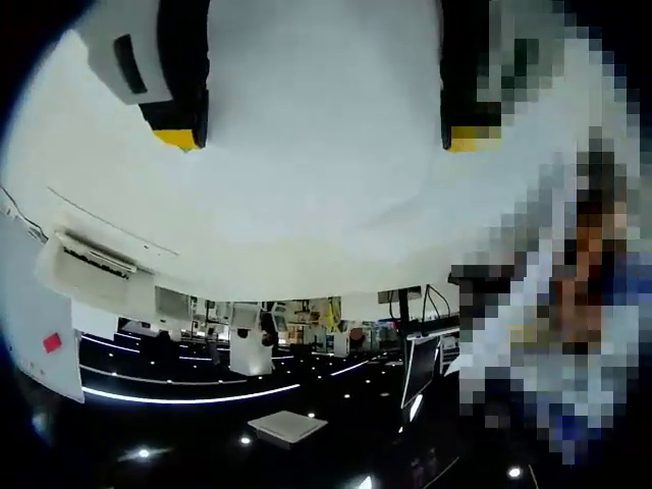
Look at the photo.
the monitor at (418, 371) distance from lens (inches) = 23.6
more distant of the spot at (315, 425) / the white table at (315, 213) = spot at (315, 425)
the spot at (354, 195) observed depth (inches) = 6.9
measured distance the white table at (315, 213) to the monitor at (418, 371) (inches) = 27.9
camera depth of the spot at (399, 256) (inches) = 12.2
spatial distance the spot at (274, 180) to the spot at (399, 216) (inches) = 4.9
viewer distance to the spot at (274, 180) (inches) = 6.2
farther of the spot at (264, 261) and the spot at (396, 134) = spot at (264, 261)
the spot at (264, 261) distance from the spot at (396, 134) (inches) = 11.0
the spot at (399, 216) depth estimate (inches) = 8.1
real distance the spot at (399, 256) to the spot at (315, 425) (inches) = 138.1
